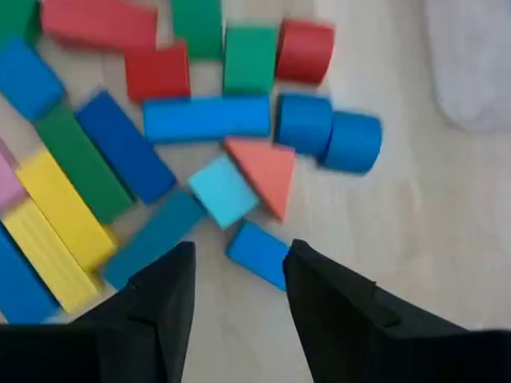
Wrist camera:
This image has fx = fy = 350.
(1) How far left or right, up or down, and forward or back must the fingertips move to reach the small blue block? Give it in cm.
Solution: 1.7 cm right, 5.3 cm down, 8.6 cm forward
